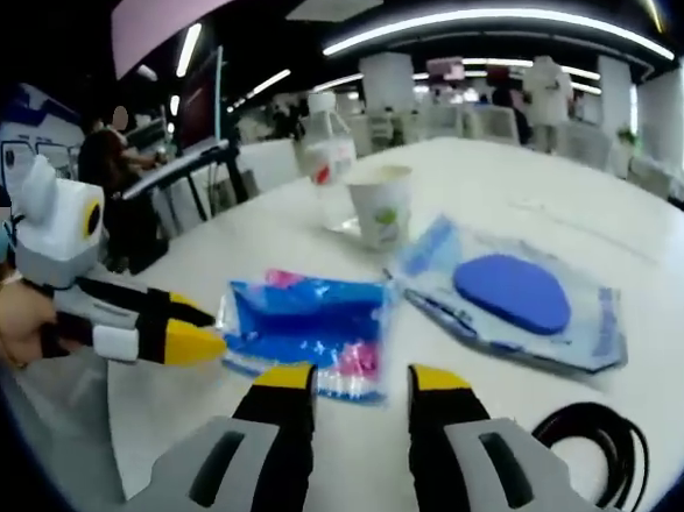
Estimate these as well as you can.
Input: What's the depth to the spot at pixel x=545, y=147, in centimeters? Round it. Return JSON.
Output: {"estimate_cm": 148}
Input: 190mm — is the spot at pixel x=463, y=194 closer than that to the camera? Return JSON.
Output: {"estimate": false}
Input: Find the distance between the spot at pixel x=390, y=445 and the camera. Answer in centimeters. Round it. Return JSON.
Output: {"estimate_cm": 11}
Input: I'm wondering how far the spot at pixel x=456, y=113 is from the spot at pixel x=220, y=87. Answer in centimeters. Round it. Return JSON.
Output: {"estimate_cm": 282}
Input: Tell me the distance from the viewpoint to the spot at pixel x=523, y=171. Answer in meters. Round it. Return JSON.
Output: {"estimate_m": 0.44}
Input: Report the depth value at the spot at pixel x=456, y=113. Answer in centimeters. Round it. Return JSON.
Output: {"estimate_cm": 233}
